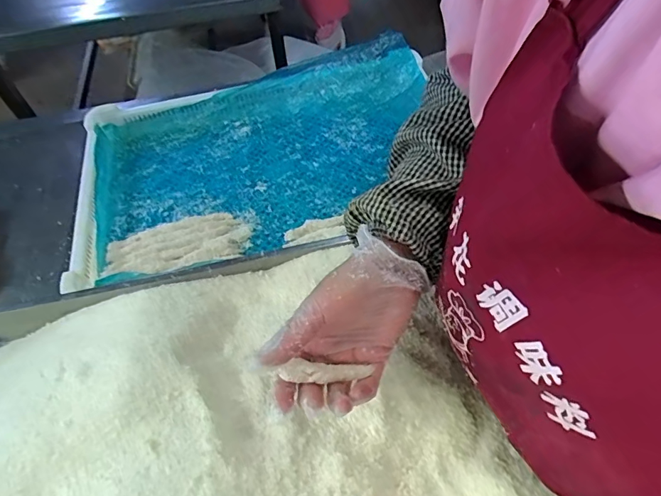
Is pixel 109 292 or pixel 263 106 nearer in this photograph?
pixel 109 292

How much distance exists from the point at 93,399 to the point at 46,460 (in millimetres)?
62

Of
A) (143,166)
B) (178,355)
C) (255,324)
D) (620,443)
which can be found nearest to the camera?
(620,443)

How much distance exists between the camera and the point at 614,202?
18.4 cm

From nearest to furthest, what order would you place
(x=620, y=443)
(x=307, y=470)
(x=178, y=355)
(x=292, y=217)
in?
(x=620, y=443) → (x=307, y=470) → (x=178, y=355) → (x=292, y=217)

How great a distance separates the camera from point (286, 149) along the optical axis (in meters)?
0.733

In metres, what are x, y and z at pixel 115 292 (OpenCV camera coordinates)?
(-0.250, 0.052, 0.504)

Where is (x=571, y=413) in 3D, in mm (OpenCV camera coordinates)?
(131, 91, 237)

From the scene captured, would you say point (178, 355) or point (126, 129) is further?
point (126, 129)

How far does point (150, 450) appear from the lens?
39.9cm

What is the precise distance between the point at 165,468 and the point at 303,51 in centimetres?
190.3

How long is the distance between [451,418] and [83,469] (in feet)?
1.133

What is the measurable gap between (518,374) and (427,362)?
186mm

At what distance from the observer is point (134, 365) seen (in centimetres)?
43.7

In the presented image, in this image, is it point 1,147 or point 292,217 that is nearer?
point 292,217

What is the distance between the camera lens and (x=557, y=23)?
221mm

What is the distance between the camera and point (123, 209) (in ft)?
2.193

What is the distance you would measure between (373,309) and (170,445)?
23.0 centimetres

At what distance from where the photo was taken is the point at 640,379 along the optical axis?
196 mm

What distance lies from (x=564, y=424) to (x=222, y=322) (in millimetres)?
352

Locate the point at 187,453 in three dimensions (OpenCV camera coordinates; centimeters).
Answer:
(-12.8, 18.5, 38.9)

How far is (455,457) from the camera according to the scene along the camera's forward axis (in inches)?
15.81

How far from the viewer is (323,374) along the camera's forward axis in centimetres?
36.2
